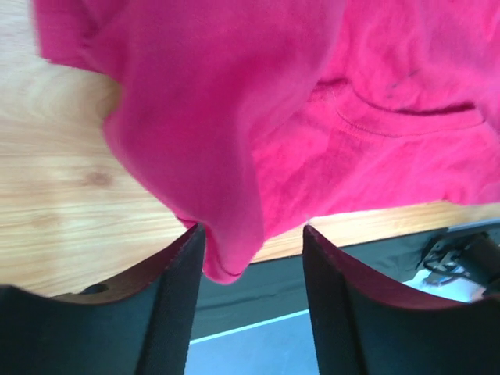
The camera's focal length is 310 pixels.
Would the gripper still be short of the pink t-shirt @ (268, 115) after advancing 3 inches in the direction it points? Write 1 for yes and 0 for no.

0

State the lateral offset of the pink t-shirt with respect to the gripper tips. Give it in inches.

0.3 right

